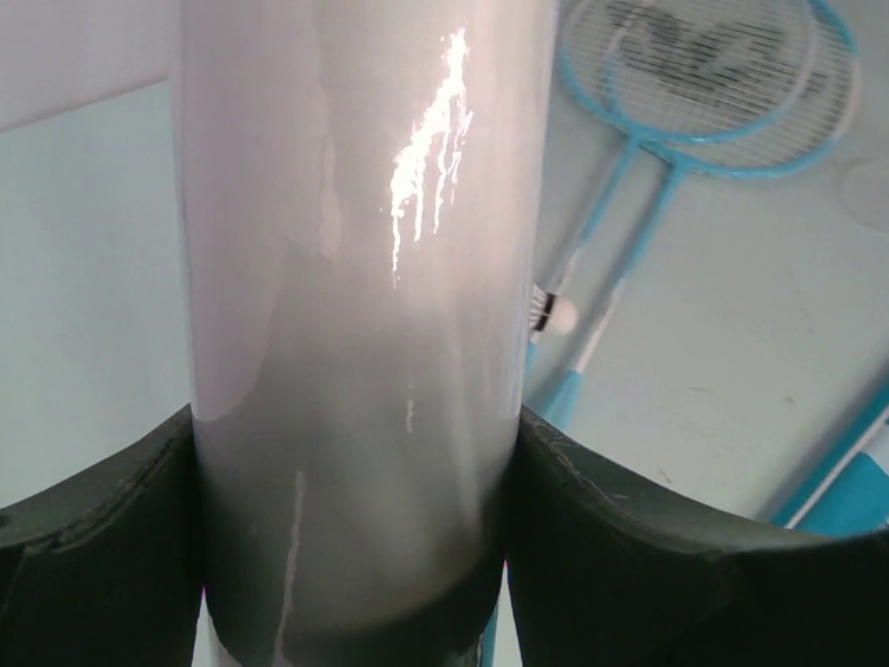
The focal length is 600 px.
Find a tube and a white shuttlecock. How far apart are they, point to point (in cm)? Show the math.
Tube: at (363, 114), depth ≈ 7.7 cm
White shuttlecock: at (550, 309), depth ≈ 38.8 cm
Gap across the image ≈ 12.2 cm
Depth gap = 38.8 − 7.7 = 31.1 cm
Straight-line distance = √(gap across the image² + depth gap²) = √(12.2² + 31.1²) = 33.4 cm
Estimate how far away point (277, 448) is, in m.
0.091
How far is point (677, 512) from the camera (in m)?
0.077
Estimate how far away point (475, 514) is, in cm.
10.1
